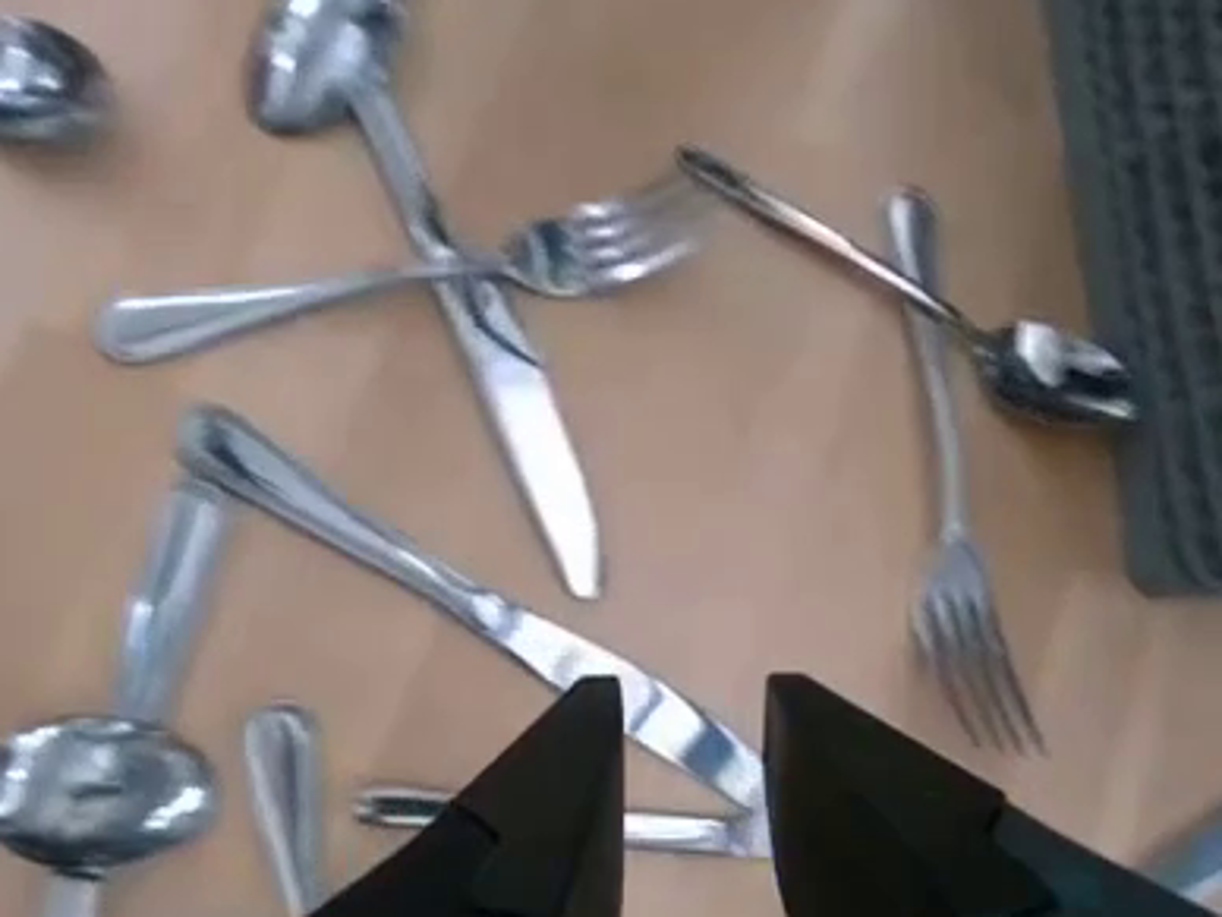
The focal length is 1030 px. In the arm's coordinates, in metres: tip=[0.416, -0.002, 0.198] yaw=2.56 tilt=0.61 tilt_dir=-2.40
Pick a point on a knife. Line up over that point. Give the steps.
Knife: pixel (533, 644)
Going straight down, the gripper lands at: (511, 782)
Offset right in the image: about 0.005 m
Offset up in the image: about 0.039 m
Image right, in the arm's axes = (cos(yaw), sin(yaw)) = (cos(2.56), sin(2.56)) = (-0.836, 0.549)
Image up, in the arm's axes = (-sin(yaw), cos(yaw)) = (-0.549, -0.836)
Move = offset right * image right + offset up * image up = 0.005 * (-0.836, 0.549) + 0.039 * (-0.549, -0.836) = (-0.026, -0.030) m
Goal = tip + move = (0.416, -0.002) + (-0.026, -0.030) = (0.390, -0.032) m
Length of the move = sqrt((-0.026)^2 + (-0.030)^2) = 0.040 m
Lined up before the move (within 0.02 m)? 0.040 >= 0.02, so no
